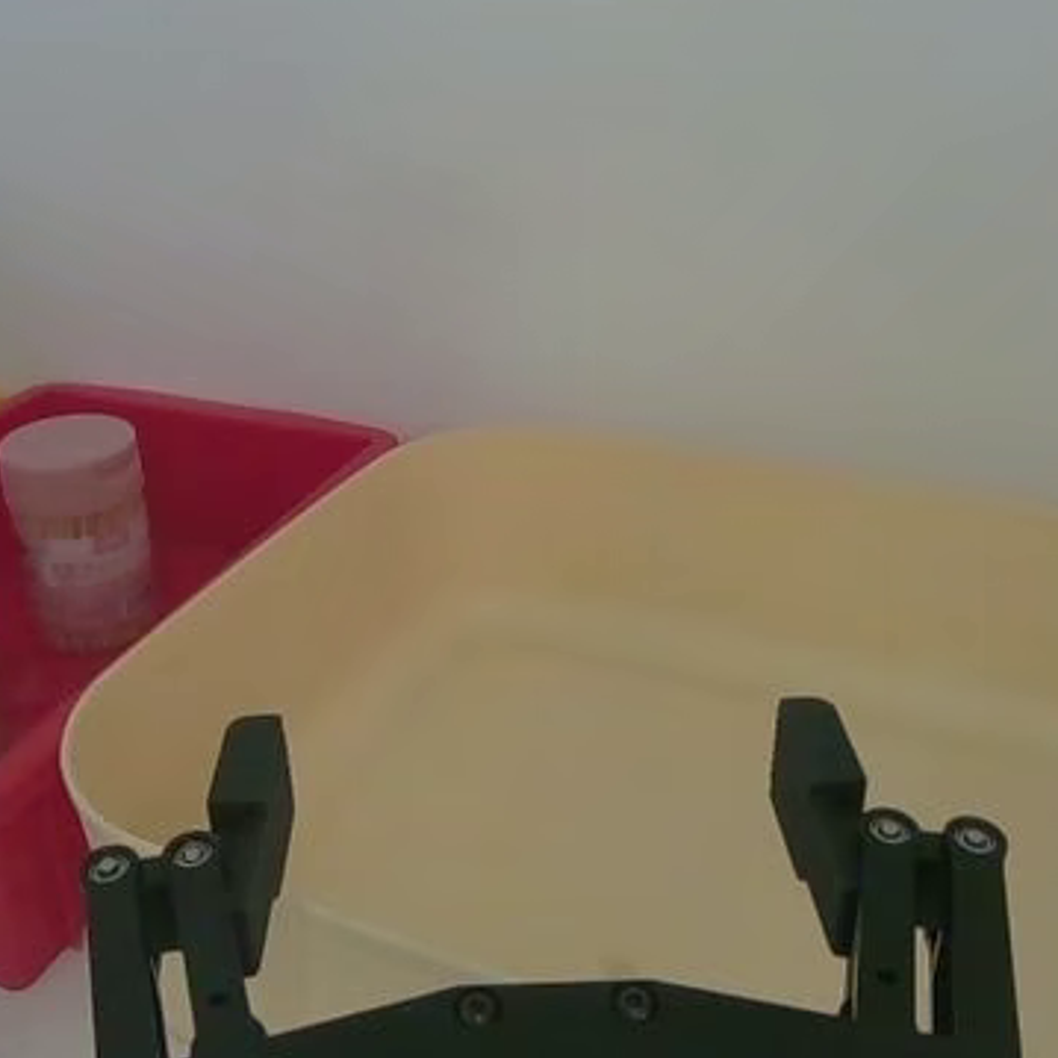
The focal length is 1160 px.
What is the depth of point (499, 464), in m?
0.453
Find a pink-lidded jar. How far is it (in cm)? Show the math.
Position in the image: (72, 470)
Opposite edges: (26, 544), (144, 520)
Size in pixels = √((144 - 26)² + (544 - 520)²) = 120 px
True size ≈ 4.3 cm
Distance = focal length × true size / size in pixels = 1160 × 4.3 / 120 = 41.6 cm
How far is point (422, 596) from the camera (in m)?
0.457
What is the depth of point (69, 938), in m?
0.314
